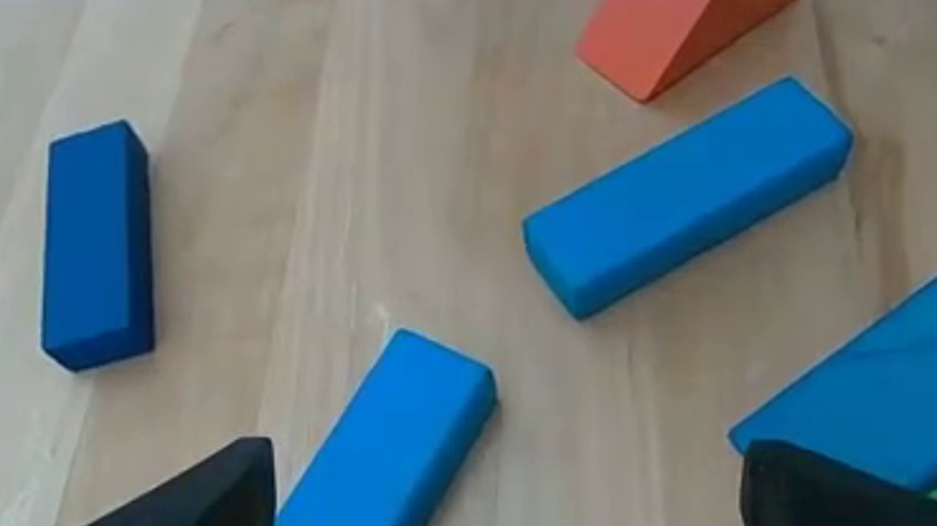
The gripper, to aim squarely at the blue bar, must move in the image down.
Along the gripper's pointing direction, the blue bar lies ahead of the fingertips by 2.0 inches.
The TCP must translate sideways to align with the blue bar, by 0.9 inches left.
